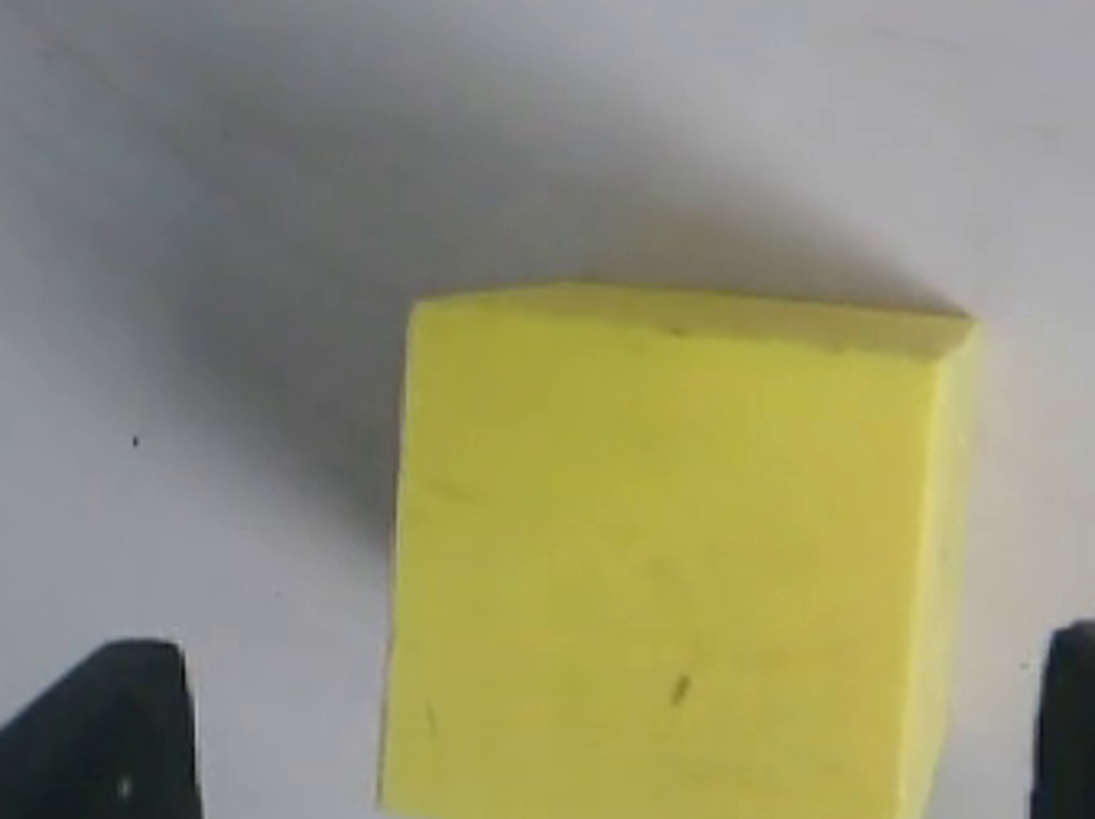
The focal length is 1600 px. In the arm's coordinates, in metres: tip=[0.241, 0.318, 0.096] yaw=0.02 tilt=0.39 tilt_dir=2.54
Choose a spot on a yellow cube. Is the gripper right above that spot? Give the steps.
Yellow cube: pixel (677, 586)
Spot straight below the gripper: (762, 558)
Error right in the image ≈ -0.009 m
Error up in the image ≈ -0.004 m
Image right, in the arm's axes = (cos(yaw), sin(yaw)) = (cos(0.02), sin(0.02)) = (1.000, 0.020)
Image up, in the arm's axes = (-sin(yaw), cos(yaw)) = (-0.020, 1.000)
Move = error right × image right + error up × image up = -0.009 × (1.000, 0.020) + (-0.004) × (-0.020, 1.000) = (-0.009, -0.004) m
Goal = tip + move = (0.241, 0.318) + (-0.009, -0.004) = (0.232, 0.314) m
Distance to move = √((-0.009)² + (-0.004)²) = 0.010 m
Lined up (within 0.02 m)? 0.010 < 0.02, so yes
